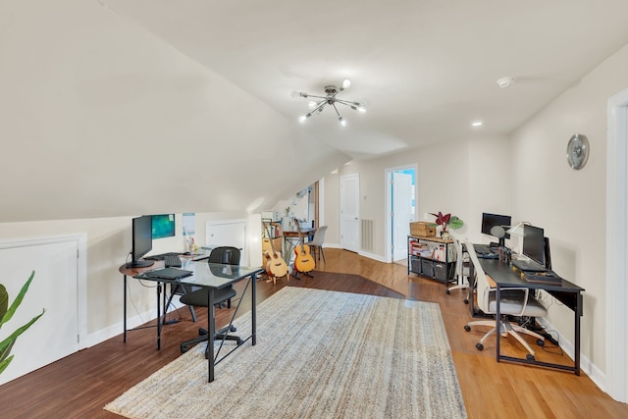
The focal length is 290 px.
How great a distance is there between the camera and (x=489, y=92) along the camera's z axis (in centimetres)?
274

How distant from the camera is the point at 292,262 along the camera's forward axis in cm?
564

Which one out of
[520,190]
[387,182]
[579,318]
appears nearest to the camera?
[579,318]

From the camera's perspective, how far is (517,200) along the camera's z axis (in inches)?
162

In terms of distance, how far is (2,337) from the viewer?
2.25m

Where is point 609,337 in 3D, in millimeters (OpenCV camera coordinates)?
(2093, 903, 2084)

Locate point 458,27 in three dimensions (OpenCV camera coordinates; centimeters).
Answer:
(84, -106, 171)

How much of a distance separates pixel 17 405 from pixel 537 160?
5161 mm

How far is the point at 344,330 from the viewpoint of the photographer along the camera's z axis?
123 inches

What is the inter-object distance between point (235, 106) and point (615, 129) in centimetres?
293

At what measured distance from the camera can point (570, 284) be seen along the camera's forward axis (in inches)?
93.8

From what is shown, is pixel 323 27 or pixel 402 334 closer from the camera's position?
pixel 323 27

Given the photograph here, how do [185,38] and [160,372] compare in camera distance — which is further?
[160,372]

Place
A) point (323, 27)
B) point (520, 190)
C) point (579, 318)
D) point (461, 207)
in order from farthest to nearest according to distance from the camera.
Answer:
point (461, 207)
point (520, 190)
point (579, 318)
point (323, 27)

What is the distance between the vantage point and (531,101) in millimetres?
3016

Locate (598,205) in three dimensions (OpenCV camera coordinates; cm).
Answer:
(215, -3, 222)

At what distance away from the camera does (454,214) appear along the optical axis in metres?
4.92

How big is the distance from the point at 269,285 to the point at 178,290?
1663 millimetres

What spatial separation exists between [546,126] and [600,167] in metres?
1.18

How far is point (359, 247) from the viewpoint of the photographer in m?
7.35

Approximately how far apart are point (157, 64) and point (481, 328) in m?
3.79

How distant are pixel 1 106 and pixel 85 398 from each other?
1.94 meters
